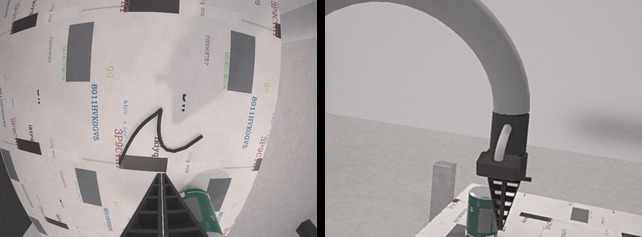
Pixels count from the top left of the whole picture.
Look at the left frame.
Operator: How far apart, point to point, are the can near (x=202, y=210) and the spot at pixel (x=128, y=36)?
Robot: 28.6 centimetres
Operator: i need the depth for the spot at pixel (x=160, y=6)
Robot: 19.3 centimetres
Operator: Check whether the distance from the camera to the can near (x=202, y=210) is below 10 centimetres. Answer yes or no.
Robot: no
